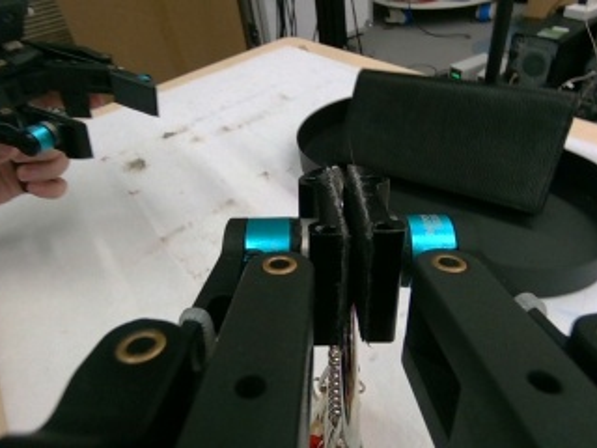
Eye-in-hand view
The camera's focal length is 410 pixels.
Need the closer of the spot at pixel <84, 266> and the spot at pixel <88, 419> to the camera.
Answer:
The spot at pixel <88, 419>
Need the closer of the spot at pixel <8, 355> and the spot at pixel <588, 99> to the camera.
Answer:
The spot at pixel <8, 355>
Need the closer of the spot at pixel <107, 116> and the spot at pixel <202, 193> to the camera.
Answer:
The spot at pixel <202, 193>
